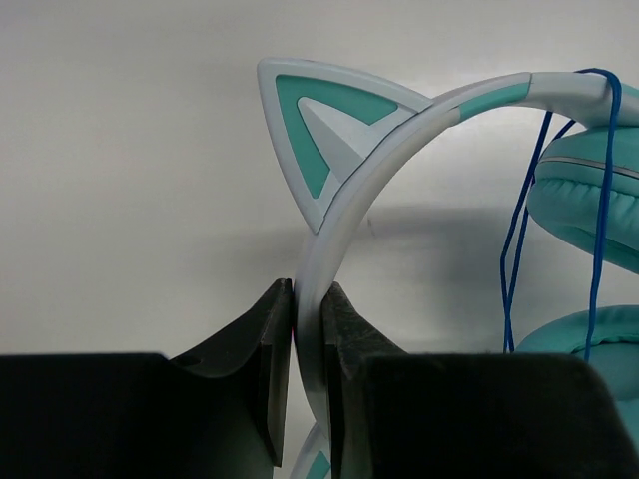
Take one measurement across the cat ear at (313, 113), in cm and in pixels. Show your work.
Real size ≈ 4.0 cm
Edge pixels: (259, 64), (365, 159)
Apparent size = √((365 − 259)² + (159 − 64)²) = 142 px
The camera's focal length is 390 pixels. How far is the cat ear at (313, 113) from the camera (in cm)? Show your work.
Distance from the camera = focal length × real size / apparent size = 390 × 4.0 / 142 = 11.0 cm
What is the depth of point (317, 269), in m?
0.12
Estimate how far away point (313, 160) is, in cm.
11.5
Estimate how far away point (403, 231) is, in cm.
25.6
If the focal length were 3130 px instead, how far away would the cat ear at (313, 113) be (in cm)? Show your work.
Distance from the camera = focal length × real size / apparent size = 3130 × 4.0 / 142 = 88.2 cm
